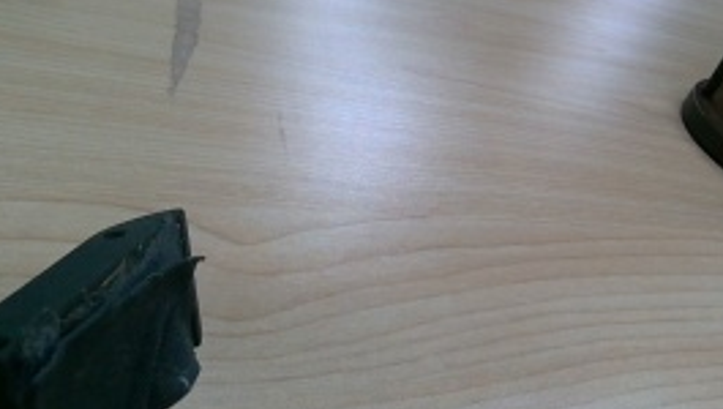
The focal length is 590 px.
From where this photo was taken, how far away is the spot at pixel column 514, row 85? The spot at pixel column 514, row 85 appears at a camera distance of 27.6 centimeters.
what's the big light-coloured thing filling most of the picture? it's a wooden-looking tabletop.
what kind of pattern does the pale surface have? wavy wood grain lines
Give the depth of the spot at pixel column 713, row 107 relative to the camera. The spot at pixel column 713, row 107 appears at a camera distance of 28.9 centimeters.
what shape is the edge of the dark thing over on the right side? its edge is curved and rounded.
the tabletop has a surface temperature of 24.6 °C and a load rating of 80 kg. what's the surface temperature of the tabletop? the tabletop's surface temperature is 24.6 °C.
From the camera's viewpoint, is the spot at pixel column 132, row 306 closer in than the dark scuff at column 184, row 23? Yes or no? yes
